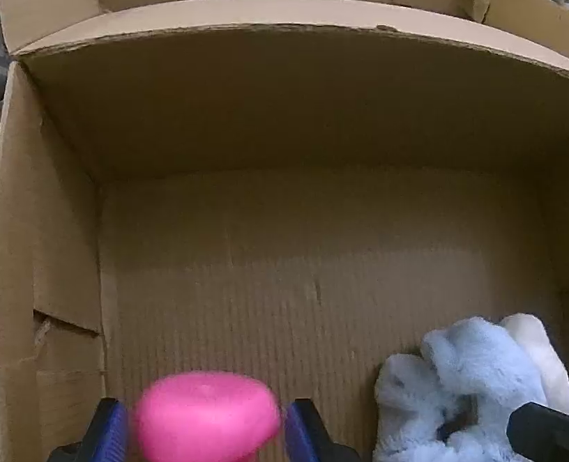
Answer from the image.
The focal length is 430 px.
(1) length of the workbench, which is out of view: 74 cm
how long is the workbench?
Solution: the workbench is 74 cm long.
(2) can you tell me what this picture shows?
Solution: it's a view into an open cardboard box with a bright pink object near the bottom between dark gripper fingers and a fluffy pale blue and white item in the lower right.
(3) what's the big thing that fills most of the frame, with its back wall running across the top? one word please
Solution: box
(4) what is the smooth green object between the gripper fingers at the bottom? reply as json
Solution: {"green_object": null, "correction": "the smooth object between the gripper fingers is bright pink, not green"}
(5) please estimate depth for the open cardboard box at pixel <351, 115>
Solution: ~18.4 cm
(6) Depth to pixel <77, 401>, please.
Solution: ~13.8 cm
(7) Camera distance of pixel <480, 219>?
Solution: ~24.0 cm
